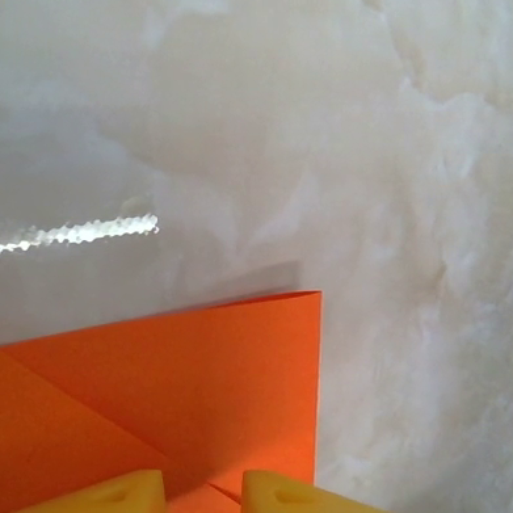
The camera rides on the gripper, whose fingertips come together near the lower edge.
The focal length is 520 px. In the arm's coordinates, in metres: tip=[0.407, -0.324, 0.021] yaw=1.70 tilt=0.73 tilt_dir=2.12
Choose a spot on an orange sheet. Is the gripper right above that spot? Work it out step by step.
Orange sheet: at (200, 395)
Spot straight below the gripper: (189, 486)
Offset right in the picture ≈ 0.002 m
Offset up in the picture ≈ 0.018 m
Picture right, in the arm's axes = (cos(yaw), sin(yaw)) = (cos(1.70), sin(1.70)) = (-0.129, 0.992)
Picture up, in the arm's axes = (-sin(yaw), cos(yaw)) = (-0.992, -0.129)
Move = offset right · picture right + offset up · picture up = 0.002 · (-0.129, 0.992) + 0.018 · (-0.992, -0.129) = (-0.018, 0.000) m
New position = tip + move = (0.407, -0.324) + (-0.018, 0.000) = (0.389, -0.324) m
Length of the move = √((-0.018)² + 0.000²) = 0.018 m
Lined up (within 0.02 m)? 0.018 < 0.02, so yes
